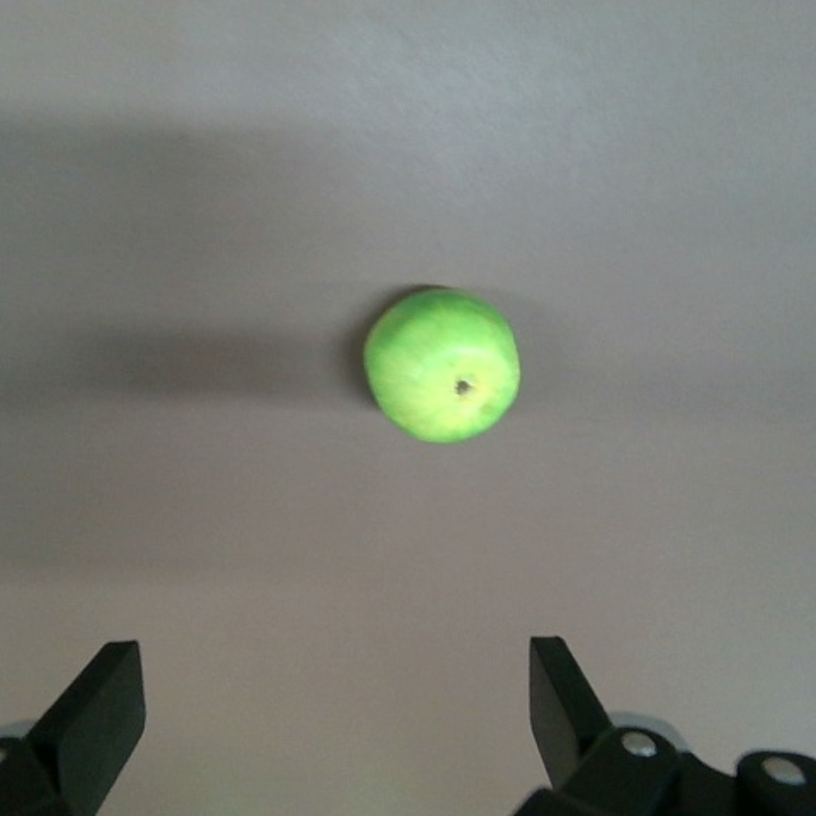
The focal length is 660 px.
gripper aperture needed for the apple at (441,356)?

about 7.5 centimeters

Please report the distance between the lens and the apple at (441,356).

about 31.4 centimeters

